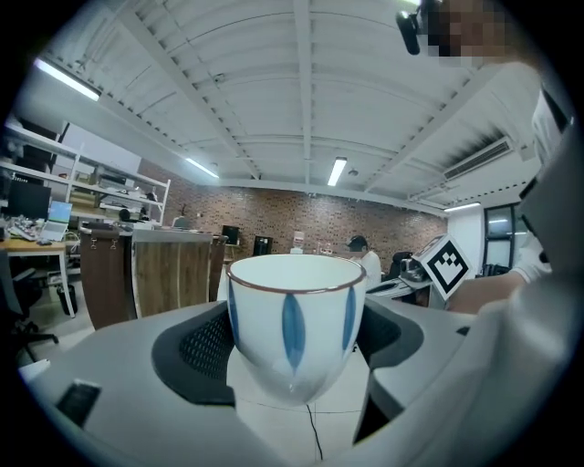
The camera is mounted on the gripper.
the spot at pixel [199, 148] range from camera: 2.60 m
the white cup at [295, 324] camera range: 0.06 m
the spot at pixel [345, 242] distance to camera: 3.66 m
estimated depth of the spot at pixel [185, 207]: 4.19 m
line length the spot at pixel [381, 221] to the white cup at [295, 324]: 4.39 m
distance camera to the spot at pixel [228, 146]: 2.26 m
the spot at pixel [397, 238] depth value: 3.51 m
